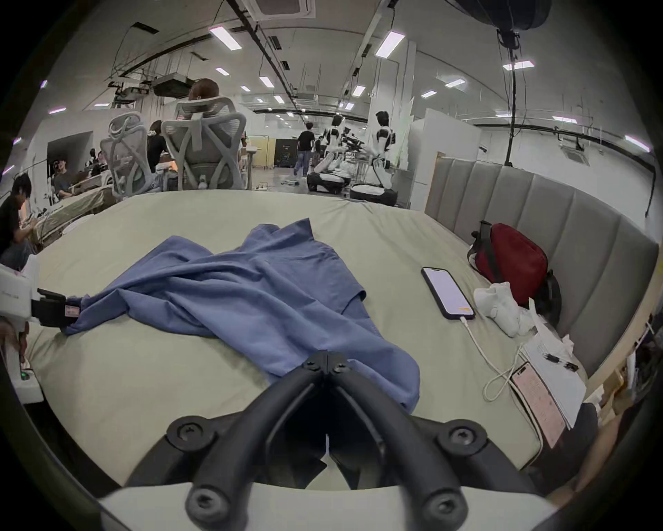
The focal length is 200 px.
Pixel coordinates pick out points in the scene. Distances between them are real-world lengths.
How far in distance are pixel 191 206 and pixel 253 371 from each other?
0.759m

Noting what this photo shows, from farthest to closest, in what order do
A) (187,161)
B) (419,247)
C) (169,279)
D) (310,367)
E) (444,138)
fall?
1. (444,138)
2. (187,161)
3. (419,247)
4. (169,279)
5. (310,367)

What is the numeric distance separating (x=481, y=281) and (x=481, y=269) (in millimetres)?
61

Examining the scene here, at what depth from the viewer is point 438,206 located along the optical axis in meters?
0.884

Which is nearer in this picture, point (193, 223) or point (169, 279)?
point (169, 279)

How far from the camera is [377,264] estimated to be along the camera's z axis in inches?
17.02

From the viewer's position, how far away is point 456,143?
85.98 inches

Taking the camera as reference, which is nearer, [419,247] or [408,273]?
[408,273]

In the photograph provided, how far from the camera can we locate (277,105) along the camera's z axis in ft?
18.503

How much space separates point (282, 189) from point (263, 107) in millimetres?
5420

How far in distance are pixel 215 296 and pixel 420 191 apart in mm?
3116

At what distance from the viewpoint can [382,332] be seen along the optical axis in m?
0.266

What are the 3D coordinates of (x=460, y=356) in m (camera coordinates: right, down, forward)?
(0.189, 0.134, 0.230)

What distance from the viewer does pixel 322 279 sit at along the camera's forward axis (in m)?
0.339

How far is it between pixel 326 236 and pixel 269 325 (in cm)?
35.4

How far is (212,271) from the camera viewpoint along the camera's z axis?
11.16 inches

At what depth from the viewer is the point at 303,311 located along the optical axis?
0.258 m

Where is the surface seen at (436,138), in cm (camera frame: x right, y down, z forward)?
(153.6, -186.4, 221.1)

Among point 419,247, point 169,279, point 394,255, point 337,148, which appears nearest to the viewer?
point 169,279

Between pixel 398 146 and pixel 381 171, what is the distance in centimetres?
88.6

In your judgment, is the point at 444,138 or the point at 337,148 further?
the point at 337,148

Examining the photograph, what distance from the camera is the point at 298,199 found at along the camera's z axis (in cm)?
85.9

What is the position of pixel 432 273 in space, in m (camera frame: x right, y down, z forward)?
(0.229, 0.018, 0.410)
